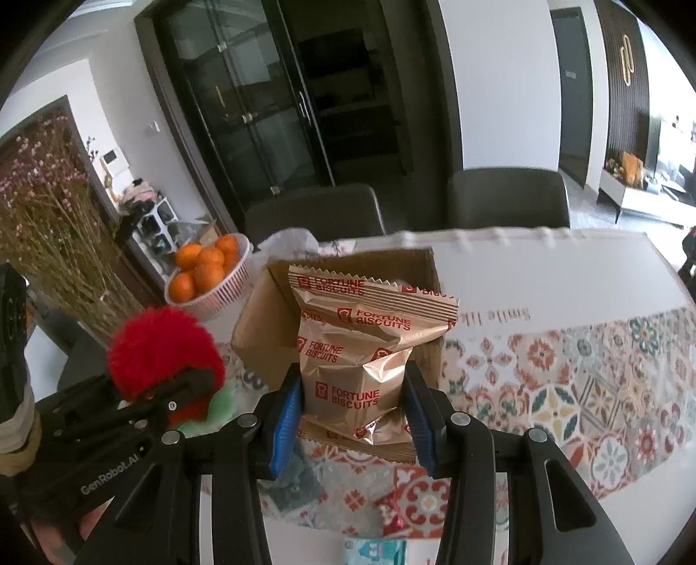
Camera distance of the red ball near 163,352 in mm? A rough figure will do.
It's roughly 115 millimetres from the lens.
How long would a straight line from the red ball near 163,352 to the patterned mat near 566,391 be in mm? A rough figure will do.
Around 457 millimetres.
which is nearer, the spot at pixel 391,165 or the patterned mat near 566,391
The patterned mat near 566,391 is the nearer one.
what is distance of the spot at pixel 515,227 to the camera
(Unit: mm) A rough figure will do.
Somewhere near 576 millimetres.
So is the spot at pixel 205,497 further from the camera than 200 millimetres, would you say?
yes
